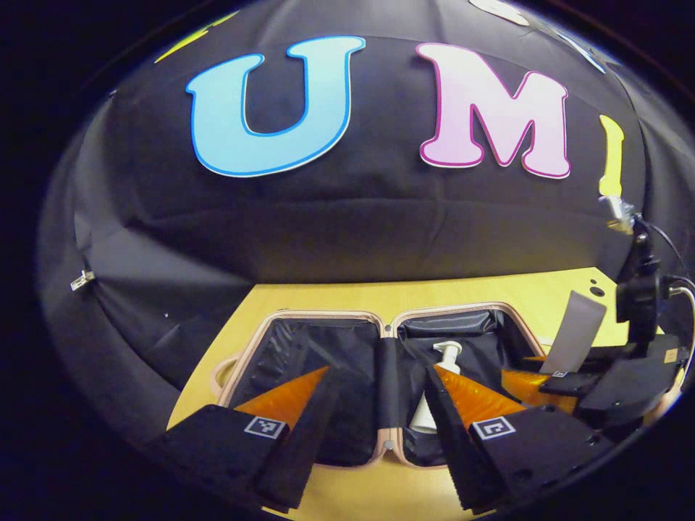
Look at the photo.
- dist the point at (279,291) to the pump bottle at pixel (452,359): 46 cm.
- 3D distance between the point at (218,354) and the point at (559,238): 89 cm.
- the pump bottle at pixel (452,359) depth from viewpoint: 30 cm.
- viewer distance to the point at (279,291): 60 cm.
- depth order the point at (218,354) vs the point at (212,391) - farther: The point at (218,354).
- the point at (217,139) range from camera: 30 cm.
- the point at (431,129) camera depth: 30 cm.
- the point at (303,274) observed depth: 56 cm.
